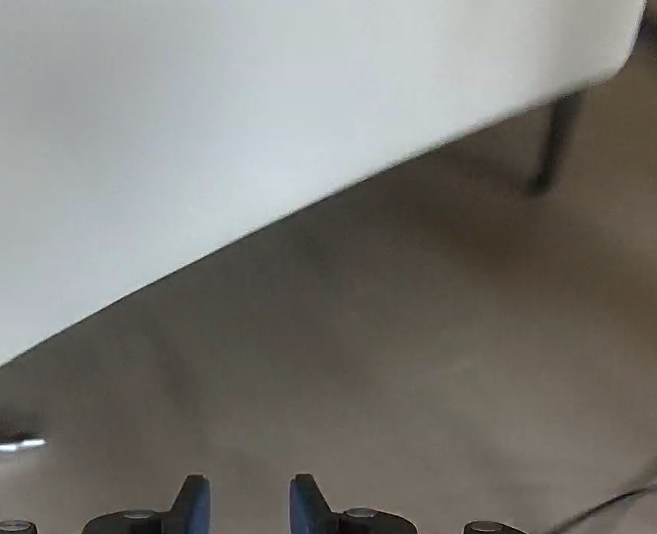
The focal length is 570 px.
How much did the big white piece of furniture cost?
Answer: I can't tell its price from the photo.
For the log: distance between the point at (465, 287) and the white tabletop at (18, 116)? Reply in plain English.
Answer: 51.6 centimeters
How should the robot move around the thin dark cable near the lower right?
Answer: It should move slowly and keep clear of the cable so it doesn't snag or pull it.
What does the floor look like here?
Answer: It's a plain, brownish-grey floor that looks blurry in the photo.
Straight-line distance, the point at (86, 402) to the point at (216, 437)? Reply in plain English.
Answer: I'd say 13.7 centimeters.
